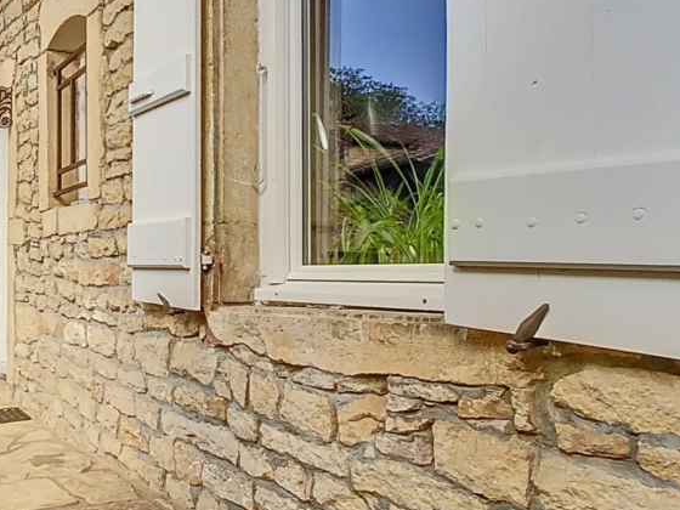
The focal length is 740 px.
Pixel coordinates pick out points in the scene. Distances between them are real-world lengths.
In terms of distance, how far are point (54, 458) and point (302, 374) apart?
169 cm

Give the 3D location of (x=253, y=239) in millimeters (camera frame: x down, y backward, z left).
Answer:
(-50, -2437, 292)

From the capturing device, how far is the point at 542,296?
4.76 ft

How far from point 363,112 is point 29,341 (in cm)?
283

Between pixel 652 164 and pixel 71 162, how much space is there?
3274mm

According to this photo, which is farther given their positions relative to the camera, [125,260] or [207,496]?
[125,260]

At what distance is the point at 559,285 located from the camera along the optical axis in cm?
142

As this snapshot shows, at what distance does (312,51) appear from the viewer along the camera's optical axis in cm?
239

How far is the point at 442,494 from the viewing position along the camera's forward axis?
170 centimetres

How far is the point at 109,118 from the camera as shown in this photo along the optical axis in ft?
10.4

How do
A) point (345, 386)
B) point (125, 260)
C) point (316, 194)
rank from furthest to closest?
point (125, 260), point (316, 194), point (345, 386)

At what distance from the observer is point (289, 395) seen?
6.92ft

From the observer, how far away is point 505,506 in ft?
5.18

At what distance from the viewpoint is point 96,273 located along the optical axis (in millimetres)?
3194

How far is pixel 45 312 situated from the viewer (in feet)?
12.8

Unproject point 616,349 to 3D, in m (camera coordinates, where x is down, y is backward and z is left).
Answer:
(0.16, -1.35, -0.45)

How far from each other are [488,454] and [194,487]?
1258mm

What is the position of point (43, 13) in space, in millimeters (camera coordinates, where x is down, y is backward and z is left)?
(-1365, -3946, 1666)

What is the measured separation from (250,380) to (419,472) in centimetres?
68

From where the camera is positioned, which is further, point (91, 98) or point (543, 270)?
point (91, 98)

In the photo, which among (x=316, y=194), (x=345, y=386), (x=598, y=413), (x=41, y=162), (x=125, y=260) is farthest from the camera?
(x=41, y=162)

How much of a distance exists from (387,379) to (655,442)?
628mm

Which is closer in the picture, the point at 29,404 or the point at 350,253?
the point at 350,253
